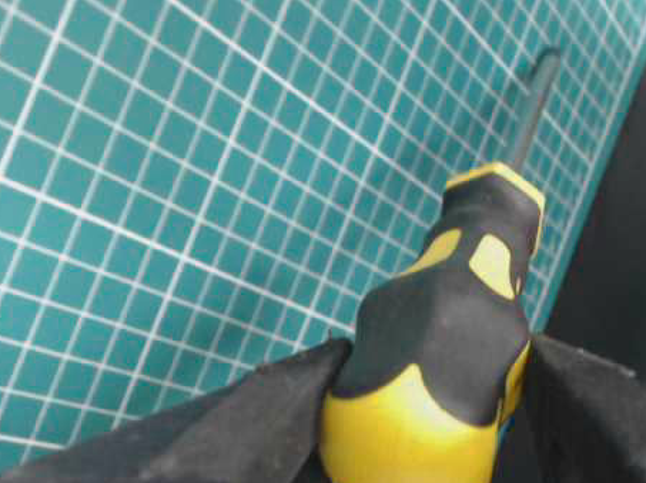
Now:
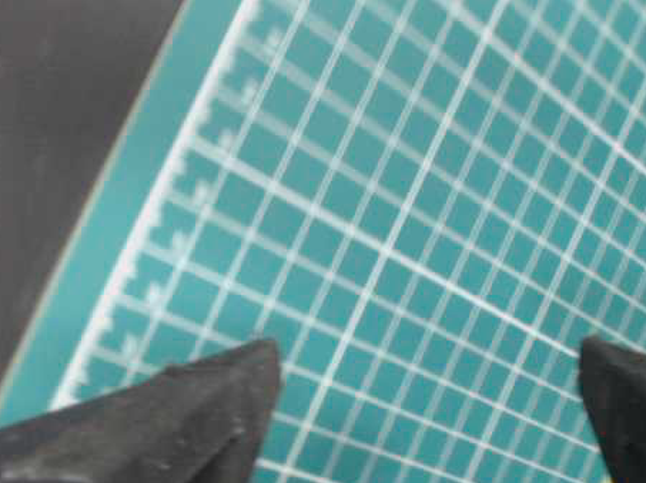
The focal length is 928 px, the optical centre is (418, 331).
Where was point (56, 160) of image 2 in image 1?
out of view
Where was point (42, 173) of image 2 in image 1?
out of view
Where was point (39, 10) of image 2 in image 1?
out of view
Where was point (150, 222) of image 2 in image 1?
out of view
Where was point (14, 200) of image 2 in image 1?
out of view
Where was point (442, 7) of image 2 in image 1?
out of view
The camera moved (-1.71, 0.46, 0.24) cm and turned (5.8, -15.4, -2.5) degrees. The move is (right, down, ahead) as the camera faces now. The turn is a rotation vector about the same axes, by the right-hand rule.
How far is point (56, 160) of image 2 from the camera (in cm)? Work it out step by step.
In image 1: out of view, so can't triangulate
Depth by eye ~ 14.4 cm
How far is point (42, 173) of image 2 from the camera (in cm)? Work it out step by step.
In image 1: out of view, so can't triangulate
Depth by eye ~ 14.4 cm
